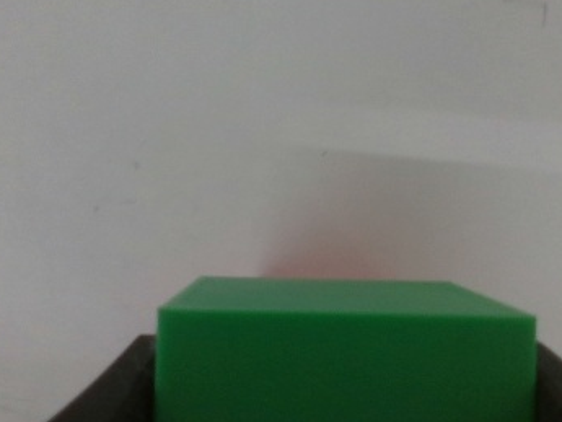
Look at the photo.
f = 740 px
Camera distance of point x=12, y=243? 9.9 inches
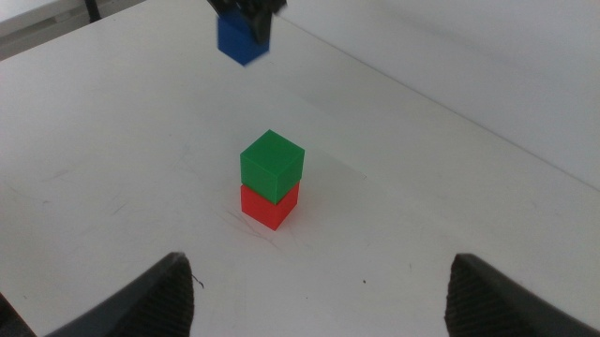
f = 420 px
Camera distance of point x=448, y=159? 24.8 inches
